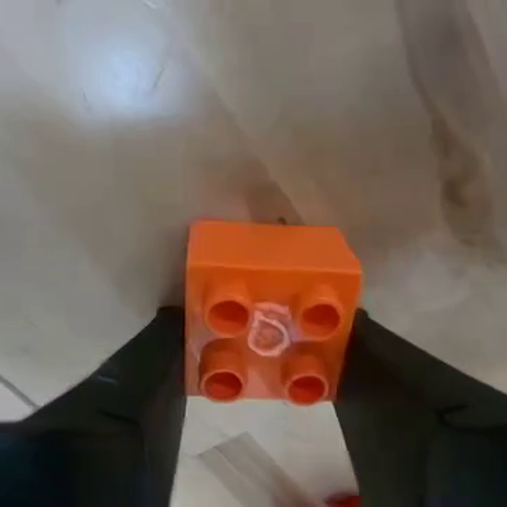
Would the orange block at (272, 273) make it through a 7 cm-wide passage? Yes
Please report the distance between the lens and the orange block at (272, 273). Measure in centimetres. About 8.3 cm
